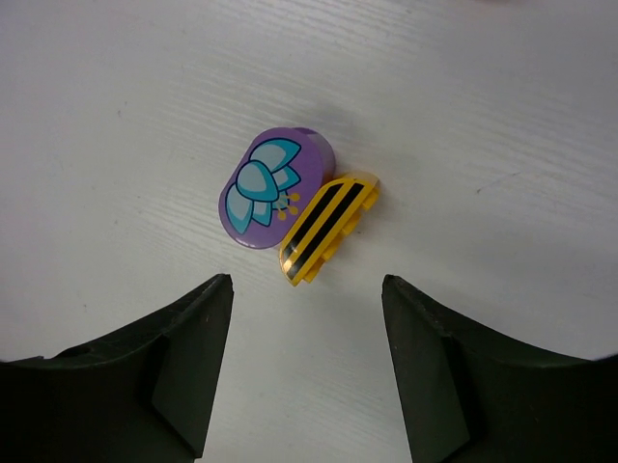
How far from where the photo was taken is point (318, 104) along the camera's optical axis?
0.193 meters

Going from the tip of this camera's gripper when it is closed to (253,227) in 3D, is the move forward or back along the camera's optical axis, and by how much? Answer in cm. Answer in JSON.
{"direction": "forward", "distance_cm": 3.6}

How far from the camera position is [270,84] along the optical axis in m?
0.197

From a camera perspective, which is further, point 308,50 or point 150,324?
point 308,50

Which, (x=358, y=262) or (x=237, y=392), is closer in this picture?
(x=358, y=262)

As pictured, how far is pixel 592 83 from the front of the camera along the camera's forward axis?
0.163 m

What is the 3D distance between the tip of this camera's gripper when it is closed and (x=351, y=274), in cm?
6.8

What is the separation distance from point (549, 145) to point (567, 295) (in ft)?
0.246

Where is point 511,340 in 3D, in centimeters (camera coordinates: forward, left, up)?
(8.1, -4.4, -2.4)

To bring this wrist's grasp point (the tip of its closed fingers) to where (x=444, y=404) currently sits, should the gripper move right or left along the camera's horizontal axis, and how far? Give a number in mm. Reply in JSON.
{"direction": "right", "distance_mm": 29}

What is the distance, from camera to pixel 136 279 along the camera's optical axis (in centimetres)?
24.9

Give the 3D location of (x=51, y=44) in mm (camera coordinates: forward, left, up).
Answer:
(222, 150, 109)

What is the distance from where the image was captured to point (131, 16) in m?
0.206

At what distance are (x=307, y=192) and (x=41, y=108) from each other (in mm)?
186

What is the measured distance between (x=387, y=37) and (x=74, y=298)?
0.262 meters

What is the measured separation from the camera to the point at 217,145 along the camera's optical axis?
21.2cm

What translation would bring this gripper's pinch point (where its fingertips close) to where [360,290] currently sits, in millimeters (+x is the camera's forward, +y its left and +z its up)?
(64, -31, -13)

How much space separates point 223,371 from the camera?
251 mm

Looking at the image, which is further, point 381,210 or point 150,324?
point 381,210

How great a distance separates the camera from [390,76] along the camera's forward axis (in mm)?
182

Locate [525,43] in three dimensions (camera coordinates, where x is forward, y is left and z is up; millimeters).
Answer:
(165, -97, 82)

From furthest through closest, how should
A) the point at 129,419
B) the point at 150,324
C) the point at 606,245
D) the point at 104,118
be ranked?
the point at 104,118, the point at 606,245, the point at 150,324, the point at 129,419

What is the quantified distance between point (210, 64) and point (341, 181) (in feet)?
0.327

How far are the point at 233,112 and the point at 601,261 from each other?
198 millimetres

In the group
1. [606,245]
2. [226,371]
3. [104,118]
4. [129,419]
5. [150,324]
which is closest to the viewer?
[129,419]

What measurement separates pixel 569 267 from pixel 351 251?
0.107 metres

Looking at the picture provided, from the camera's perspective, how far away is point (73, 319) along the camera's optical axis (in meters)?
0.273
